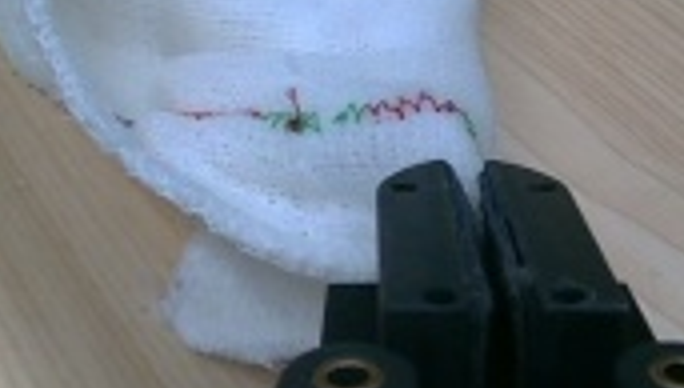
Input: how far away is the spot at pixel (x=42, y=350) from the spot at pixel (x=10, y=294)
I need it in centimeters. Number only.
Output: 1.3
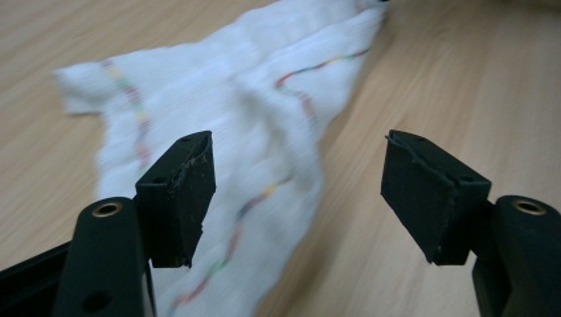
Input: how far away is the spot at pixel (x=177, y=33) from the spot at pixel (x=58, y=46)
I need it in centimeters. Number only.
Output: 10.9
